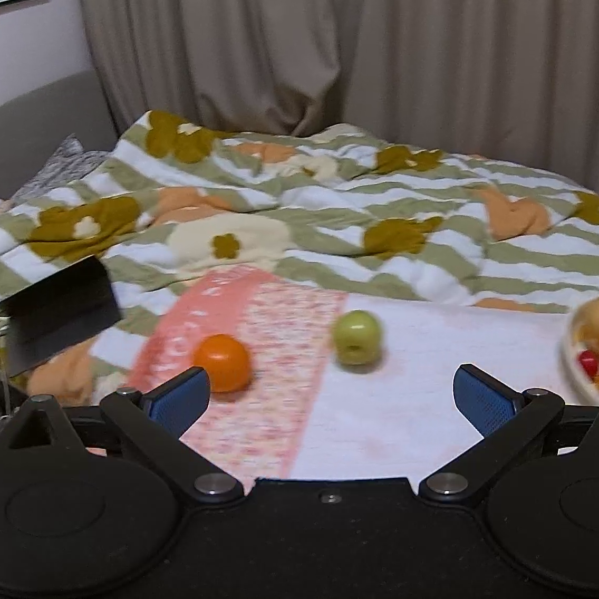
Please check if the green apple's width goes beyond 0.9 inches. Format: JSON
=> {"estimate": true}
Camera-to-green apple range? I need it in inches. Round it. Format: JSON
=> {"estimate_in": 15}
